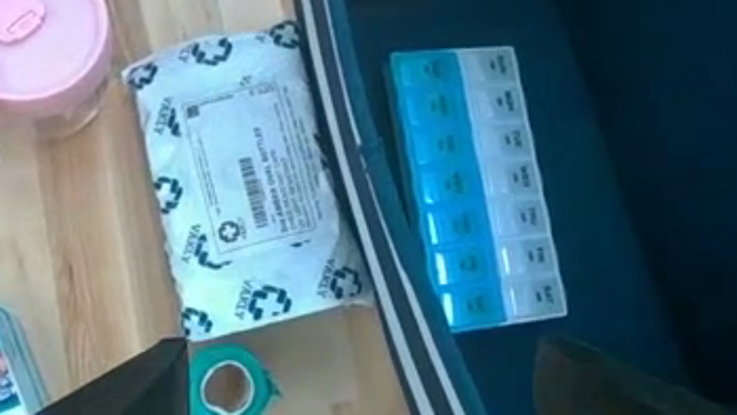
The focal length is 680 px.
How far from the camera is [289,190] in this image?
401 mm

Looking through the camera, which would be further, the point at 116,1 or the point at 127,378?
the point at 116,1

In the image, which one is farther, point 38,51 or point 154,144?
point 154,144

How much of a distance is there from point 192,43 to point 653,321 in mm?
370

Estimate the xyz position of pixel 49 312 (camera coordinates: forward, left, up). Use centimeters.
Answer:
(39.2, 19.3, -6.4)

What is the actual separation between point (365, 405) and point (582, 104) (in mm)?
272

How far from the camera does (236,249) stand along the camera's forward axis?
1.273 ft

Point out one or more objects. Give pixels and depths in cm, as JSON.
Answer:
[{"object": "green roll", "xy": [228, 388], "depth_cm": 37.2}, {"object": "light-blue pill organizer", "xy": [479, 182], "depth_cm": 45.5}]

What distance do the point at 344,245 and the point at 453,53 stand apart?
6.32 inches

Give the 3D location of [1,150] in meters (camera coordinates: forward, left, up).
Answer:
(0.404, 0.228, 0.035)

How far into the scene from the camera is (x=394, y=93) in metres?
0.460

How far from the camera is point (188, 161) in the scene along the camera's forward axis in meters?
0.400

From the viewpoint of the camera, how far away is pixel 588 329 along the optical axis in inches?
19.12

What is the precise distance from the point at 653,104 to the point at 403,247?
32.4 centimetres

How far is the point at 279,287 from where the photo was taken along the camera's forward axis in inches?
15.21

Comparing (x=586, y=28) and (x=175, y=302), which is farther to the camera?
(x=586, y=28)

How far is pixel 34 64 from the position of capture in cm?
34.3

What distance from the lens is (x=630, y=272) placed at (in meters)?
0.505
